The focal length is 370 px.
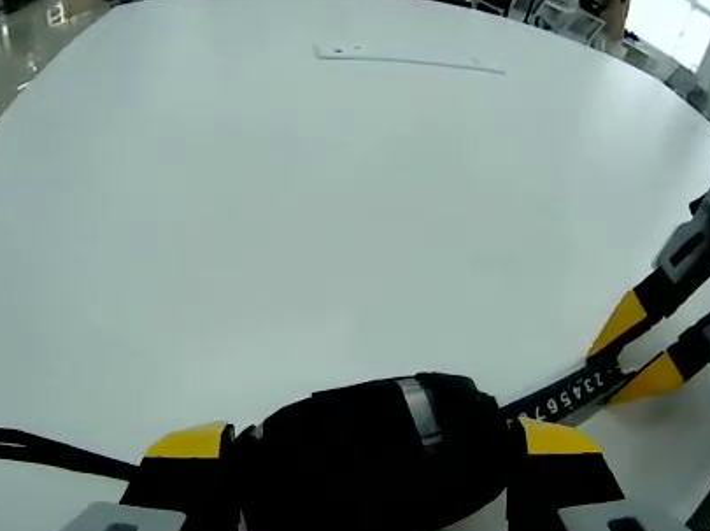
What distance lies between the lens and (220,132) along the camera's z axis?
0.288 meters

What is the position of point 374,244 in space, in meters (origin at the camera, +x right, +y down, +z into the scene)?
(0.012, -0.013, 0.227)

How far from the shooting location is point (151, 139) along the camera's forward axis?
0.277 m

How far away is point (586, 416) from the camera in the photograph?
16.4cm

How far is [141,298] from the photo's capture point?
0.186 meters

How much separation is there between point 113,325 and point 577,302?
0.282 meters

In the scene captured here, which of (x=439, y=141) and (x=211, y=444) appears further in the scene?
(x=439, y=141)

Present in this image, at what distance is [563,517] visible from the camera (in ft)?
0.164

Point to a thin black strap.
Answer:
(34, 453)

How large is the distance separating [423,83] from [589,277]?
0.949ft

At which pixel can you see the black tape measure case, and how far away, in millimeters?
(376, 493), 72 millimeters

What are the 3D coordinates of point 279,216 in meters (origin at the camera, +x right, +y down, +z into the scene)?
(-0.049, -0.031, 0.234)

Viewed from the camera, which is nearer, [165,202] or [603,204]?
[165,202]

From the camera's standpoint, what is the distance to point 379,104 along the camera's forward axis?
341mm

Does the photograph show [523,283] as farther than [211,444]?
Yes

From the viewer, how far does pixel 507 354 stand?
0.186 meters

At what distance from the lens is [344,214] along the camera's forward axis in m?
0.240

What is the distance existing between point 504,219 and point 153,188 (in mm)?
258

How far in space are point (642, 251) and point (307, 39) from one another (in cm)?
48.8
